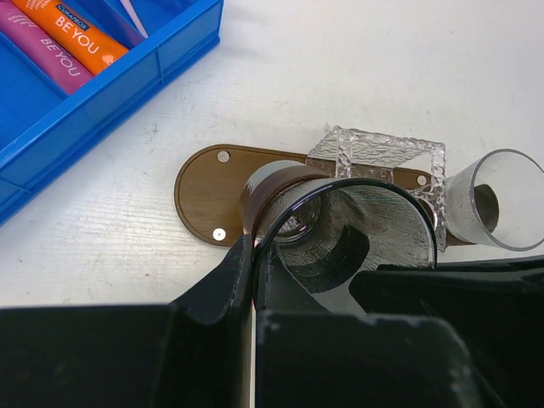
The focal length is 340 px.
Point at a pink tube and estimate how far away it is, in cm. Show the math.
Position in the image: (63, 68)
Edge pixels: (28, 57), (49, 36)
Size in the image = √((49 - 28)² + (57 - 36)²) = 30 px
Actual size ≈ 2.8 cm
Distance from the camera = focal length × actual size / size in the image = 340 × 2.8 / 30 = 31.7 cm
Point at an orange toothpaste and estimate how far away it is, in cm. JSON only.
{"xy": [93, 48], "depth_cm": 31.9}
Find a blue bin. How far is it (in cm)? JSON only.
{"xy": [49, 127], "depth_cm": 24.3}
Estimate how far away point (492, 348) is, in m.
0.115
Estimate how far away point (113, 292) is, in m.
0.312
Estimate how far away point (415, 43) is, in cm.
44.0
